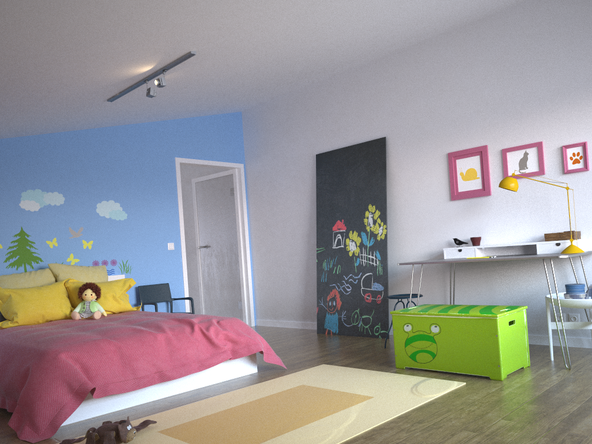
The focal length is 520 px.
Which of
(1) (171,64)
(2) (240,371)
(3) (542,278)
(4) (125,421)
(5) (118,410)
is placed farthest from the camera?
(3) (542,278)

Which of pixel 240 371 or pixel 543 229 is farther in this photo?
pixel 543 229

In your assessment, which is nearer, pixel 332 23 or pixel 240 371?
pixel 332 23

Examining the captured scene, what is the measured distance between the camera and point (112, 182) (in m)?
5.56

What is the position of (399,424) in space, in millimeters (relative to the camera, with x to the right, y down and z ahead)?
(515, 1010, 2548)

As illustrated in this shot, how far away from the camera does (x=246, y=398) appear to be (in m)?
3.20

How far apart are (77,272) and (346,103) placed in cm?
325

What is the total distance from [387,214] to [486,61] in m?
1.67

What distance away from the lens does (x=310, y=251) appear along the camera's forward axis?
6.09 m

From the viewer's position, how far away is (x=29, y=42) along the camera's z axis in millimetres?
2579

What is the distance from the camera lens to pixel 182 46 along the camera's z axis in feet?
10.8

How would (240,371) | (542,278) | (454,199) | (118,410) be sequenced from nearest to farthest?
(118,410) < (240,371) < (542,278) < (454,199)

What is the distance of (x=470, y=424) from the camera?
2.48 metres

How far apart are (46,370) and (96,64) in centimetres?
183

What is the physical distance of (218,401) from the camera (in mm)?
3183

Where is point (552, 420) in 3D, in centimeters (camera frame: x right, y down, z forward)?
(123, 95, 245)

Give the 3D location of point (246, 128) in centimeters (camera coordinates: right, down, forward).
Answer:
(-65, -122, 689)

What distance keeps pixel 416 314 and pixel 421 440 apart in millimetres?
1393

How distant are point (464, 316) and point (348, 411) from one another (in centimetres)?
110

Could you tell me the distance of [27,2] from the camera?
2.14 meters

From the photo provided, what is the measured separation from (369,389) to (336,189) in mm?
2852

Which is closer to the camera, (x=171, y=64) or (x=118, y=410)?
(x=118, y=410)

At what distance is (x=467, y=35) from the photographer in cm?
473
